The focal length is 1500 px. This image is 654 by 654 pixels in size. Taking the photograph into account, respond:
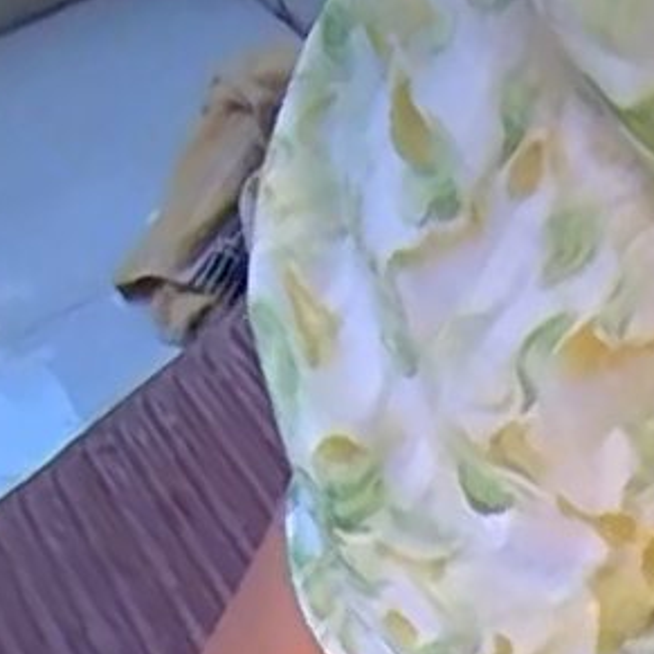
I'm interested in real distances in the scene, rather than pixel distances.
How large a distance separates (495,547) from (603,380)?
0.129 feet

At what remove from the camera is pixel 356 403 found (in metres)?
0.245

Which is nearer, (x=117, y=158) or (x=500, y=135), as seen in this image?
(x=500, y=135)

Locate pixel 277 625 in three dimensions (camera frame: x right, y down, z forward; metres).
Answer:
(-0.009, 0.054, 0.276)

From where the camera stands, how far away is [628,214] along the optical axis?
197 mm

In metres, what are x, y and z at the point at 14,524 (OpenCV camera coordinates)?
(-0.106, 0.067, 0.528)

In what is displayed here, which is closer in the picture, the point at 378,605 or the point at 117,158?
the point at 378,605

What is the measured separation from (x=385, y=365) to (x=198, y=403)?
11.10 inches

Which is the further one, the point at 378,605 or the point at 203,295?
the point at 203,295

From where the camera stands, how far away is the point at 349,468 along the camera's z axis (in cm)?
23.8

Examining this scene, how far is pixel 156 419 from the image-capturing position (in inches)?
20.73

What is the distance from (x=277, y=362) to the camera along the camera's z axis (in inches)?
9.72

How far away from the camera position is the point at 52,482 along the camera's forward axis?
53.1cm

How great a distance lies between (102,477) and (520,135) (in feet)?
1.129

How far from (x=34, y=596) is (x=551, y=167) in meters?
0.347

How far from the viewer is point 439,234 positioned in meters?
0.217

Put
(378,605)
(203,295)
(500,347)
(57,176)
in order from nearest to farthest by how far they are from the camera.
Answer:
(500,347), (378,605), (203,295), (57,176)

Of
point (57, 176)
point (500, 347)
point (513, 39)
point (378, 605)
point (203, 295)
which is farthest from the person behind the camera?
point (57, 176)

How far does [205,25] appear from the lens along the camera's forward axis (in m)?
1.086

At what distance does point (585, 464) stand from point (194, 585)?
0.909 ft

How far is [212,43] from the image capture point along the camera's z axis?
43.45 inches

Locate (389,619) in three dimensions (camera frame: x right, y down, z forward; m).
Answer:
(0.010, 0.046, 0.242)

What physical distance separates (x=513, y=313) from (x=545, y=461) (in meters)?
0.025
